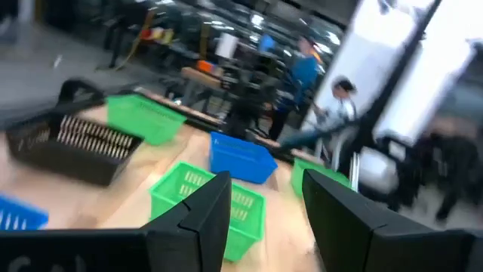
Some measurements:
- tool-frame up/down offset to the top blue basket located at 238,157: down by 16.3 cm
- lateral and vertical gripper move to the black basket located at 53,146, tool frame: left by 26.5 cm, then down by 6.4 cm
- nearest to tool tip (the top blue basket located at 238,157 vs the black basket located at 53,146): black basket
